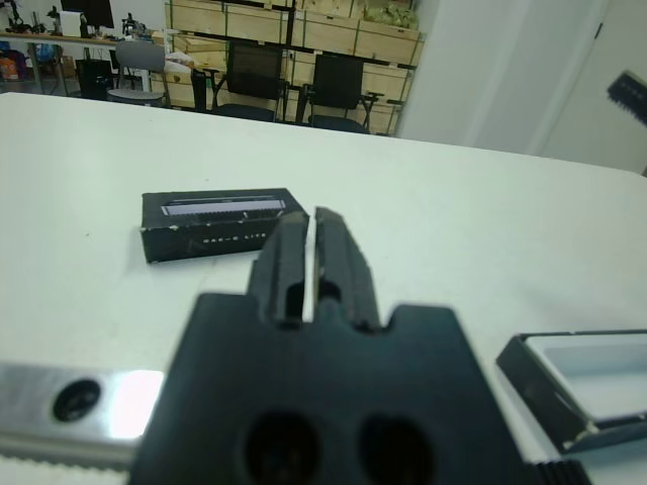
* **the spot at (584, 47) observed depth:** 6ft.
